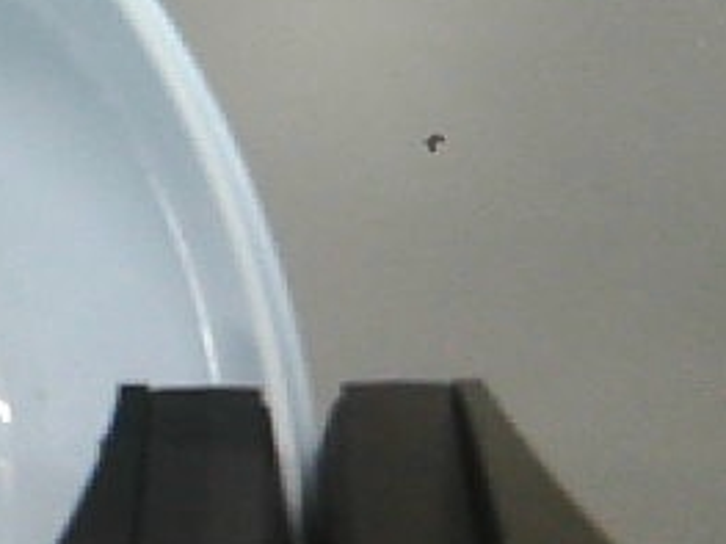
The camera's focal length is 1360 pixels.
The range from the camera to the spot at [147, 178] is 14 centimetres.
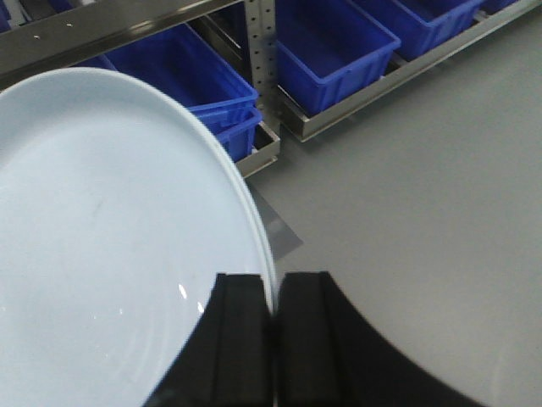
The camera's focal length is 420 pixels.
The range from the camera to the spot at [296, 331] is 9 centimetres.
